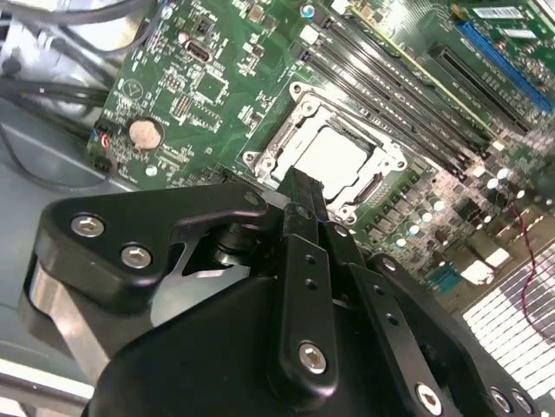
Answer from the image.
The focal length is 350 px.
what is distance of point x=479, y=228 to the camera I'd say 27.7 cm.
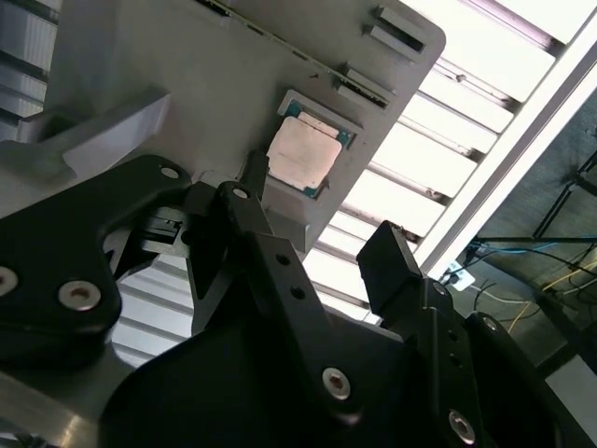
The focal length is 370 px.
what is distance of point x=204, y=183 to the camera I'd say 12.3 cm.
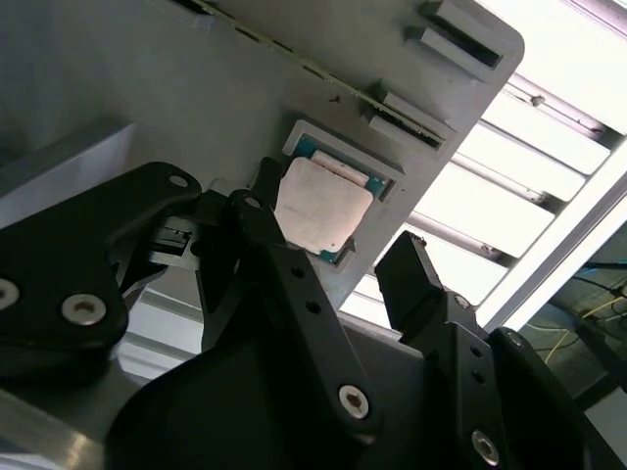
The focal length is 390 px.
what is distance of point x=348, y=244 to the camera I'd say 20.3 cm.
